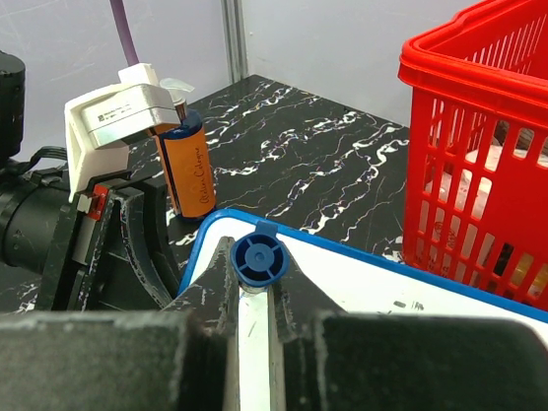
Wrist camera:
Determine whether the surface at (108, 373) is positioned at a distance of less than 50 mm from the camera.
yes
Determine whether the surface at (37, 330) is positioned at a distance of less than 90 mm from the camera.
yes
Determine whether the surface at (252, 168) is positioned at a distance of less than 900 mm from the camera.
yes
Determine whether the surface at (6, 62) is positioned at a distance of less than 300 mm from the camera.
yes
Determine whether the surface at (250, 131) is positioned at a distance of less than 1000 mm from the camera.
yes
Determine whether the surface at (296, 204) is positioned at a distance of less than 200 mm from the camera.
no
